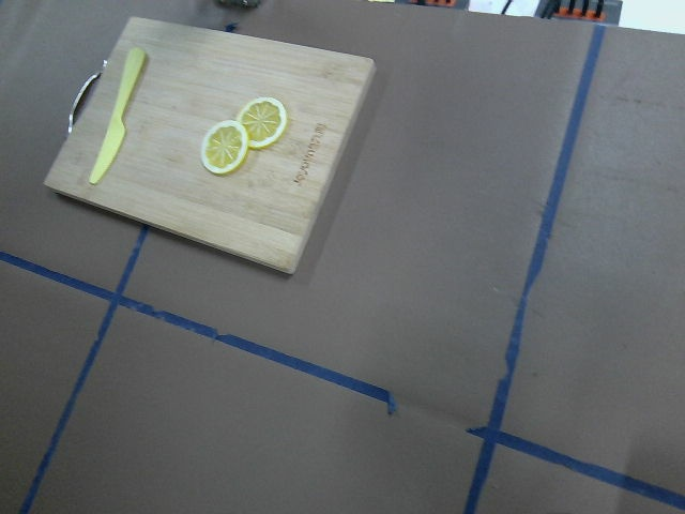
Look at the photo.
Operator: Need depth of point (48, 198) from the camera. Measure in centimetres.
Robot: 58.7 centimetres.
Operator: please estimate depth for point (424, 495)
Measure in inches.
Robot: 15.9 inches.
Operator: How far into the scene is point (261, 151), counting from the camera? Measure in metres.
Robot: 0.518 metres.
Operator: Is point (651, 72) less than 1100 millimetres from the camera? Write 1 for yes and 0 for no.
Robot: 1
